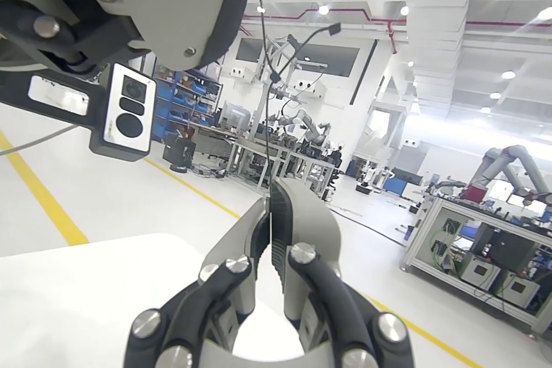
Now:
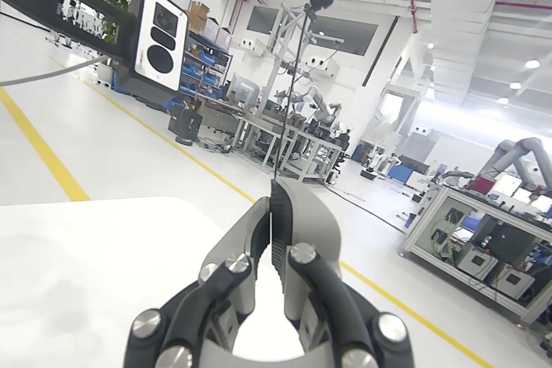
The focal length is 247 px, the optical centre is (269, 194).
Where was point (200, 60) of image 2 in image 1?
[192, 90]
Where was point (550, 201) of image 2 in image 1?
[543, 205]
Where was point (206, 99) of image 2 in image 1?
[199, 127]
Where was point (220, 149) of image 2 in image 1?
[215, 174]
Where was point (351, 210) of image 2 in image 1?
[349, 226]
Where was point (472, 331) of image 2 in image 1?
[483, 345]
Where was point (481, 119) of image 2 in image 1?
[467, 129]
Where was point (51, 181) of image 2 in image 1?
[45, 218]
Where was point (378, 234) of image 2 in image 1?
[378, 249]
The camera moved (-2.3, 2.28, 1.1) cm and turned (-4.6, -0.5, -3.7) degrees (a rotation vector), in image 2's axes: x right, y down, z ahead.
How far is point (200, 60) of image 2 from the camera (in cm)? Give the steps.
Match in image 1: (192, 90)
Lens distortion: small
With the camera's turn undone = (192, 90) rotated by (4.6, 0.5, 3.7) degrees = (199, 61)
Parallax in x = 199 - 200 = -1 px, too small to triangulate
Depth by eye ≈ 498.9 cm
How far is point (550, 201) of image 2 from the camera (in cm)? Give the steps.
Match in image 1: (543, 205)
Lens distortion: small
With the camera's turn undone = (543, 205) rotated by (4.6, 0.5, 3.7) degrees = (546, 203)
Parallax in x = 546 - 550 = -4 px, too small to triangulate
Depth by eye ≈ 279.8 cm
